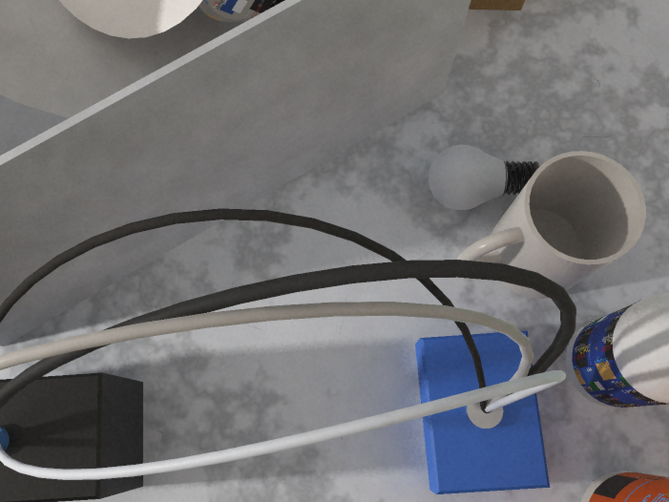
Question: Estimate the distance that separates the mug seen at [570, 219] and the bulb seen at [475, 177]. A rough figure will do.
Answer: 86 millimetres

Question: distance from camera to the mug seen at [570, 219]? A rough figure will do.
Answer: 524 millimetres

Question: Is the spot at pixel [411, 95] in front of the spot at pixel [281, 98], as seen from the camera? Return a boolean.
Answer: False

